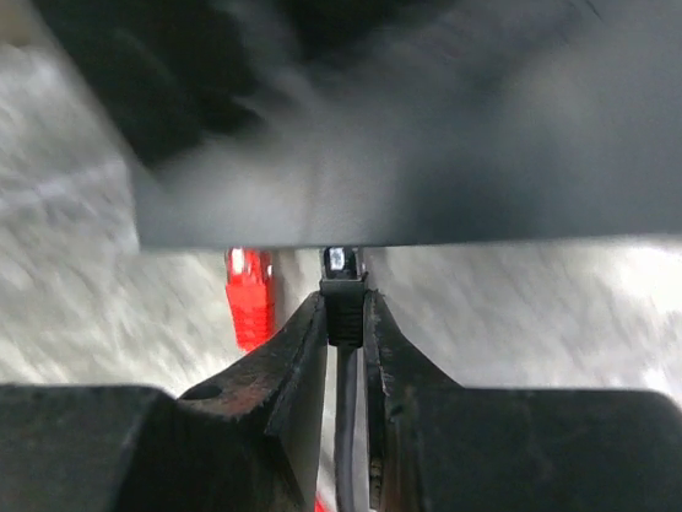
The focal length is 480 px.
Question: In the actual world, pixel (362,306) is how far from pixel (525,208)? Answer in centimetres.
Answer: 5.3 centimeters

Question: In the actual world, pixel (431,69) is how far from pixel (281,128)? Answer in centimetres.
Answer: 4.0 centimeters

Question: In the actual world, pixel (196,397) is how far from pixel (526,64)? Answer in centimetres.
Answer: 10.3 centimeters

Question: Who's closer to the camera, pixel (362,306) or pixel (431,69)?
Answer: Pixel (431,69)

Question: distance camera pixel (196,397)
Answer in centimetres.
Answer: 7.3 centimeters

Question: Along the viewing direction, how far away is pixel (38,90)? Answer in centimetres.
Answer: 16.2 centimeters

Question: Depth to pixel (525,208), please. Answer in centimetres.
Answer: 12.7 centimeters

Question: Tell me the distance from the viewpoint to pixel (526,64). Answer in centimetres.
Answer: 11.4 centimeters

